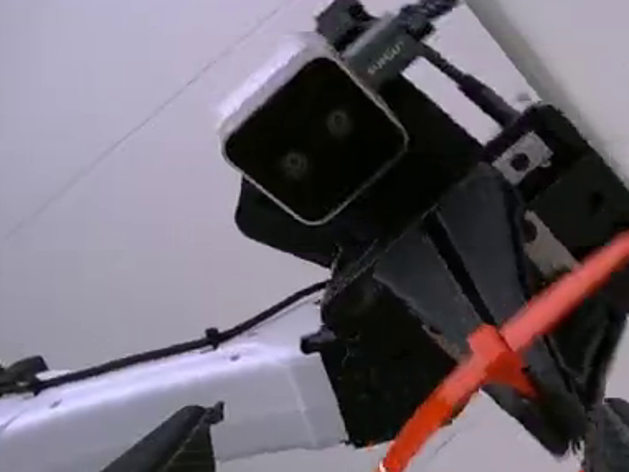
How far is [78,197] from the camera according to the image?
0.860 metres

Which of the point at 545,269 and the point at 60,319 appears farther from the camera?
the point at 60,319

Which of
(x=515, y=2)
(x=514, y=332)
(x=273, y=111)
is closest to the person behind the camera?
(x=514, y=332)

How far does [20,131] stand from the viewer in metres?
0.846

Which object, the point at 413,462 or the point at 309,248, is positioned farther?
the point at 413,462

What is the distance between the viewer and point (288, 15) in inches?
32.91

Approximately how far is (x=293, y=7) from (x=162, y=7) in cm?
16.2

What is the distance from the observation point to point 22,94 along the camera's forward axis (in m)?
0.839

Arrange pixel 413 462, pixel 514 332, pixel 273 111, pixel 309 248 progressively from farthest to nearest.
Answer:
pixel 413 462
pixel 309 248
pixel 273 111
pixel 514 332

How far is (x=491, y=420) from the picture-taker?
0.885 metres

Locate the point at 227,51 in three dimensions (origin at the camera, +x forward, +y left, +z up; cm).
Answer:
(84.1, 11.1, 23.6)

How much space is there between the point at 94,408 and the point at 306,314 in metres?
0.105

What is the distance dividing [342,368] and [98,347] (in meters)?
0.670

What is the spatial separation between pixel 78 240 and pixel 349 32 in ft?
2.455

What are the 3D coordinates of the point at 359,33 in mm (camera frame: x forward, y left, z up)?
(187, -13, 59)

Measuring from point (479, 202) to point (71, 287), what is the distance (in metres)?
0.787

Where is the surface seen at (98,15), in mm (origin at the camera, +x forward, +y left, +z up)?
(829, 266, 274)

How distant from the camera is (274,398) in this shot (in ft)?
0.983

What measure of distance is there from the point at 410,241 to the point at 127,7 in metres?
0.750

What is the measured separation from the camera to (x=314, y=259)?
290mm

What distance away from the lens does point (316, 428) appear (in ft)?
0.982

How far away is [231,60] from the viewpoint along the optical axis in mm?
842

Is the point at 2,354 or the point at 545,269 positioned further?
the point at 2,354
